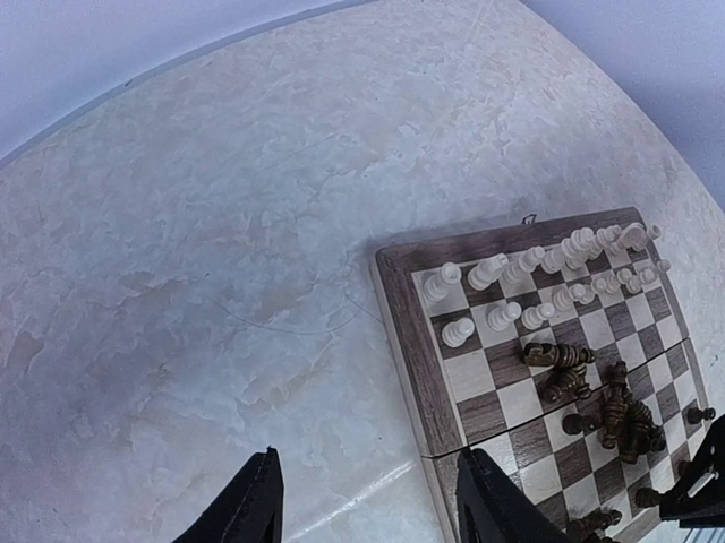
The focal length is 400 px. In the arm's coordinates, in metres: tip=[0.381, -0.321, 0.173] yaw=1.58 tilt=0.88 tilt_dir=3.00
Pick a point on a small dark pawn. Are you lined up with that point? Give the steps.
Small dark pawn: at (696, 415)
Where the gripper would land if lowered straight down: (323, 451)
Error right in the picture ≈ 0.325 m
Error up in the picture ≈ -0.012 m (measured parallel to the ground, though from here the point appears above the landing spot)
Picture right, in the arm's axes = (cos(yaw), sin(yaw)) = (cos(1.58), sin(1.58)) = (-0.009, 1.000)
Picture up, in the arm's axes = (-sin(yaw), cos(yaw)) = (-1.000, -0.009)
Move = error right × picture right + error up × picture up = 0.325 × (-0.009, 1.000) + (-0.012) × (-1.000, -0.009) = (0.009, 0.325) m
New position = tip + move = (0.381, -0.321) + (0.009, 0.325) = (0.390, 0.004) m
Distance to move = √(0.009² + 0.325²) = 0.325 m
Lined up (within 0.02 m)? 0.325 ≥ 0.02, so no
